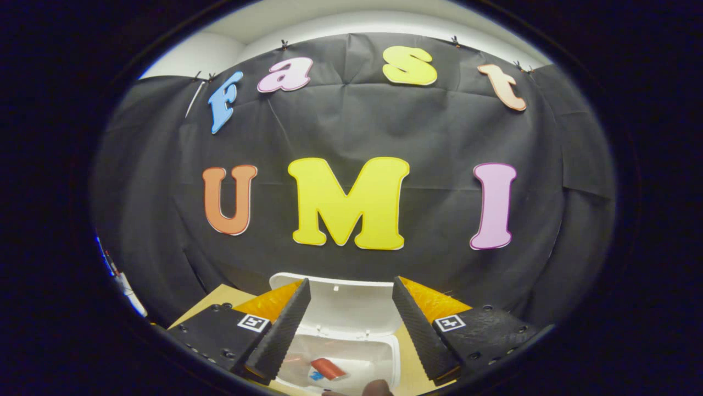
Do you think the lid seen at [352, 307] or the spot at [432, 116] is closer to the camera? the lid seen at [352, 307]
